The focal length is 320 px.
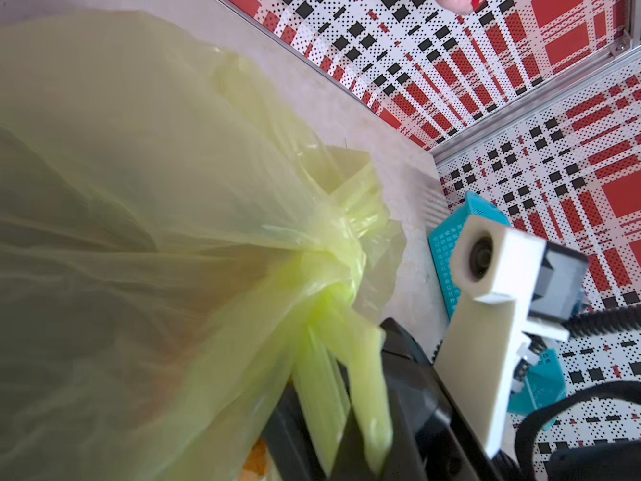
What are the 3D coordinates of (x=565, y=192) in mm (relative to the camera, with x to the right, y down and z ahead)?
(517, -94, 607)

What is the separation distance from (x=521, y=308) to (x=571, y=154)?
0.69 metres

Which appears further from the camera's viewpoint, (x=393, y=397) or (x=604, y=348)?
(x=604, y=348)

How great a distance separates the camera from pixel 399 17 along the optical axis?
1.601 feet

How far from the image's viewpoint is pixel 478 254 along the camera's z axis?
138mm

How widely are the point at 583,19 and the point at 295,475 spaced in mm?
747

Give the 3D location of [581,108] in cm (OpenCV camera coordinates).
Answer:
(55.4, -26.1, 59.6)

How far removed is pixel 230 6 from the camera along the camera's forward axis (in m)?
0.45

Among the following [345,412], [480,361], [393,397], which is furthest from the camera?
[480,361]

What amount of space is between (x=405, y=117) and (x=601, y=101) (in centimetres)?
40.6

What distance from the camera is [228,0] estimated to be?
45.0cm

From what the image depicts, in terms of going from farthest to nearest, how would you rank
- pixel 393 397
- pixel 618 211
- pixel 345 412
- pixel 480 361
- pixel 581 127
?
pixel 581 127
pixel 618 211
pixel 480 361
pixel 345 412
pixel 393 397

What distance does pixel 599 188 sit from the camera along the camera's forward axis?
0.56m

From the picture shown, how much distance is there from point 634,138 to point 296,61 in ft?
2.11

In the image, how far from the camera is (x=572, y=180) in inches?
23.51

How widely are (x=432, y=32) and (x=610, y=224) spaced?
0.48 metres

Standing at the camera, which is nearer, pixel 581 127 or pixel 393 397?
pixel 393 397

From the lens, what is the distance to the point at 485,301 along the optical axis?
0.13 m

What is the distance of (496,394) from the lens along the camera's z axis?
12.6 centimetres

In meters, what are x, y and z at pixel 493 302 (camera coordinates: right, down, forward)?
(0.076, 0.026, 0.134)

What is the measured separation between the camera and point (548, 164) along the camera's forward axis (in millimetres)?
634

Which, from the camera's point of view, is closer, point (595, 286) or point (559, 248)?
point (559, 248)

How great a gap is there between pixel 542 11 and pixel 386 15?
270 mm
